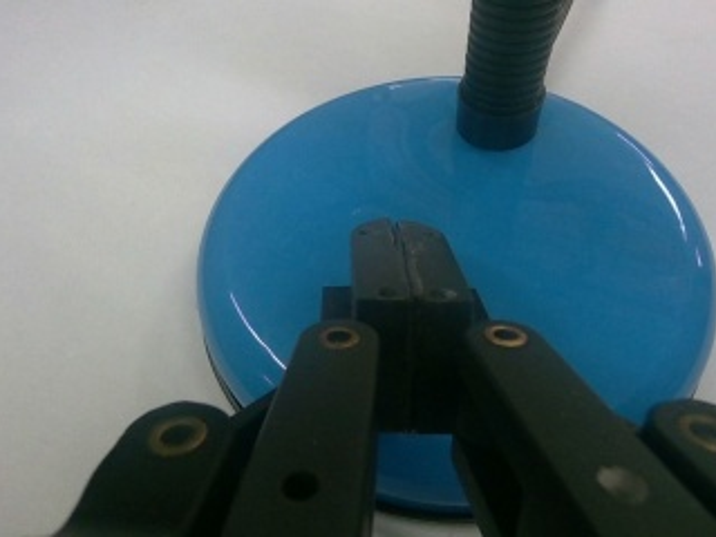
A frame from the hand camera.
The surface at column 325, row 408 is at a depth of 5.9 cm.
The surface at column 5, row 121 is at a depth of 21.5 cm.
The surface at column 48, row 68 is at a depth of 23.9 cm.
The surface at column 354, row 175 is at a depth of 14.1 cm.
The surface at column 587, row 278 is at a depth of 11.7 cm.
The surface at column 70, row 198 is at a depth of 18.2 cm.
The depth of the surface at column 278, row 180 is 14.3 cm.
